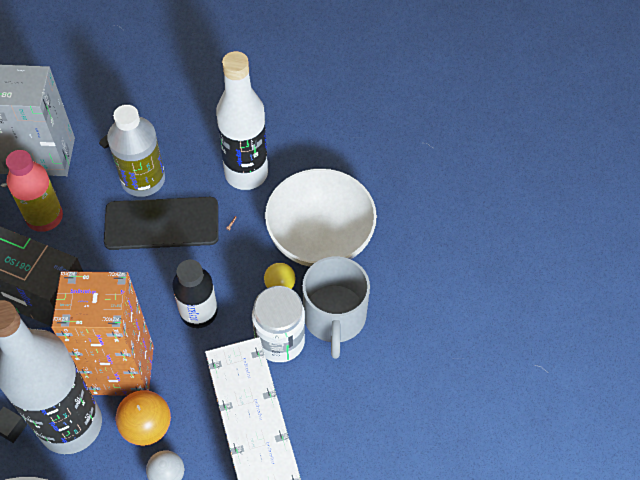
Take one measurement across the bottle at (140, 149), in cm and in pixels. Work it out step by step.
Physical span ~ 5.7 cm
Opposite edges: (113, 156), (157, 145)
Span in pixels = sqrt((157 - 113)**2 + (156 - 145)**2) = 45 px
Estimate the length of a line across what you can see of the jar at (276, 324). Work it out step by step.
Physical span ~ 6.0 cm
Opposite edges: (253, 324), (304, 324)
Span in pixels = 304 - 253 = 51 px
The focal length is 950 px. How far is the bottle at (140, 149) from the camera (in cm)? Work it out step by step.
Distance = focal length * physical span / span in pixels = 950 * 5.7 / 45 = 120.3 cm
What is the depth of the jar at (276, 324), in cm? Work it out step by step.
Distance = focal length * physical span / span in pixels = 950 * 6.0 / 51 = 111.8 cm
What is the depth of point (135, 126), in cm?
119.2
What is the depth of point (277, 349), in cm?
113.8
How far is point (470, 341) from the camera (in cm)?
119.6
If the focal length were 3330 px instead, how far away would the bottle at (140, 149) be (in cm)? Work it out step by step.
Distance = focal length * physical span / span in pixels = 3330 * 5.7 / 45 = 421.8 cm
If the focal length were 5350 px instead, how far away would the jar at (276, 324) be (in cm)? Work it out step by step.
Distance = focal length * physical span / span in pixels = 5350 * 6.0 / 51 = 629.4 cm
